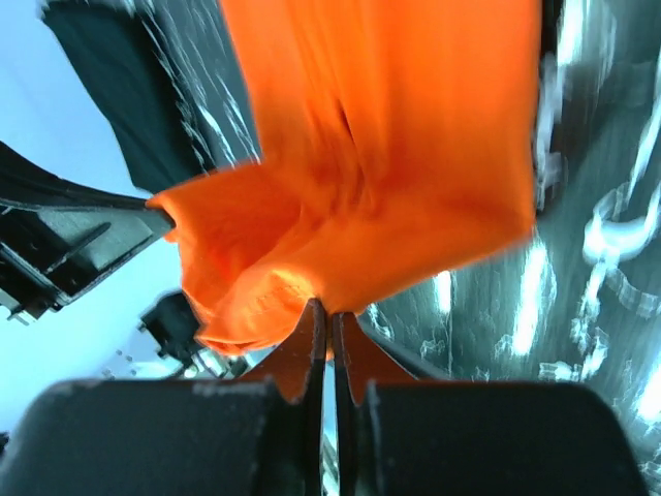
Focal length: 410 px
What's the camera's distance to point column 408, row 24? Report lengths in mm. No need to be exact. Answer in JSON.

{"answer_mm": 166}

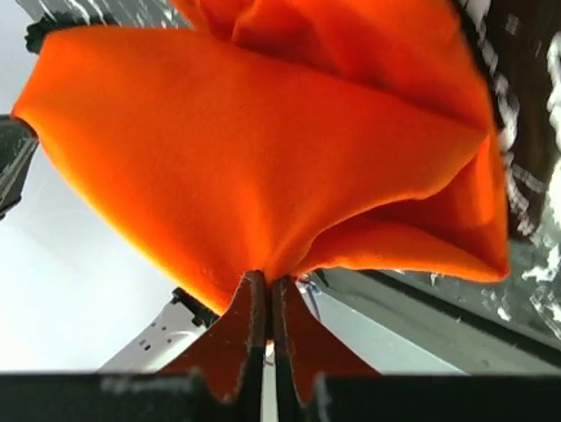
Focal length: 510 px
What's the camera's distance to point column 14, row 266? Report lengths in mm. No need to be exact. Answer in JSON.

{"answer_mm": 799}

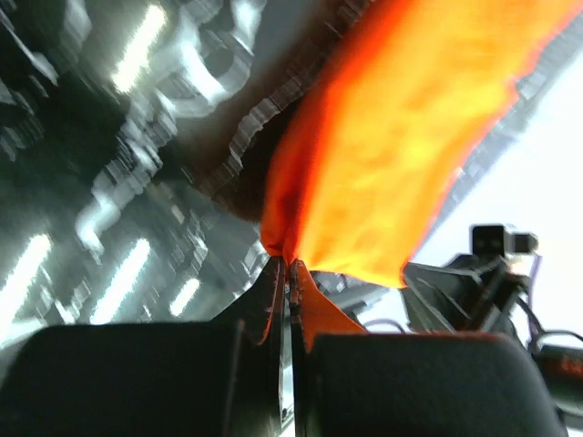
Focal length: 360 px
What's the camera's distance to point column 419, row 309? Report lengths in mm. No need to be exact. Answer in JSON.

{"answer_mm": 311}

